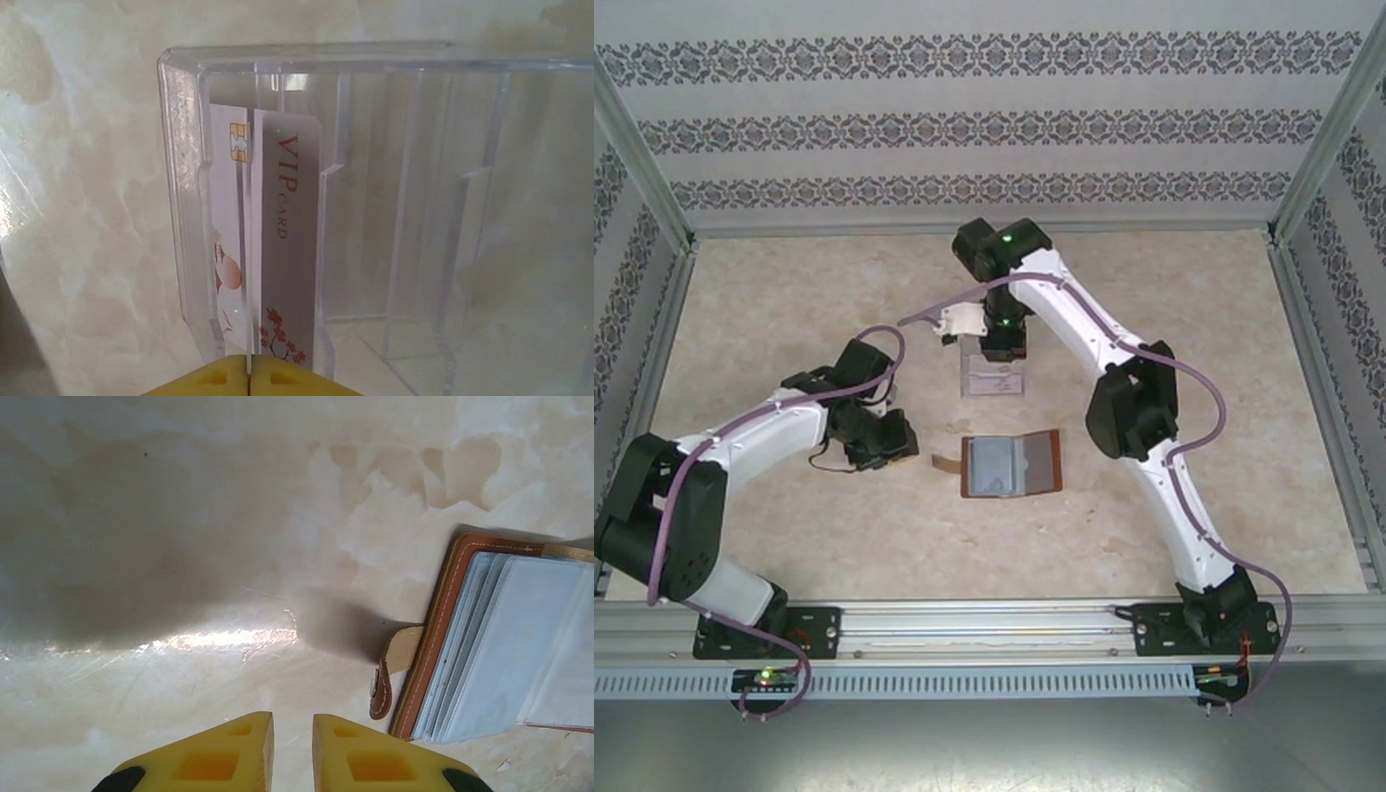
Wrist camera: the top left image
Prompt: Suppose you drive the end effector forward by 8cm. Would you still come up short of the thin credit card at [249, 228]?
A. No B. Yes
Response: A.

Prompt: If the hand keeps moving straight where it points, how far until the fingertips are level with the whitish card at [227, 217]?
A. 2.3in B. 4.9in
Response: A.

